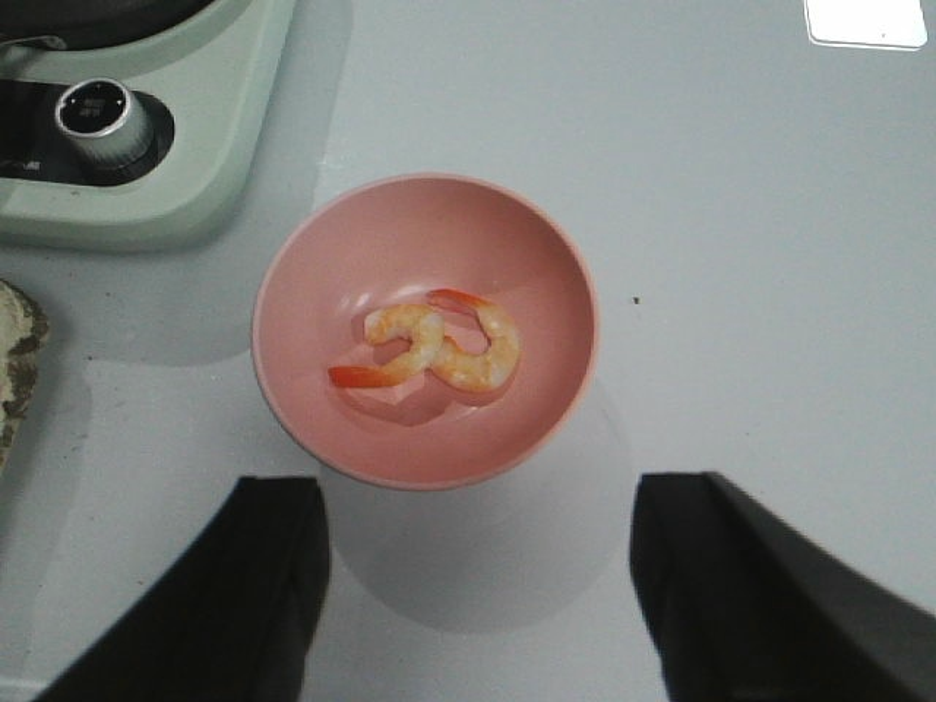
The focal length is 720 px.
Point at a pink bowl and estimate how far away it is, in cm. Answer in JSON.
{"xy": [401, 237], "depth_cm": 32.3}
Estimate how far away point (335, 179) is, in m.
0.378
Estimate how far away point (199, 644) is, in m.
0.078
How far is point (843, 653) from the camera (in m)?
0.072
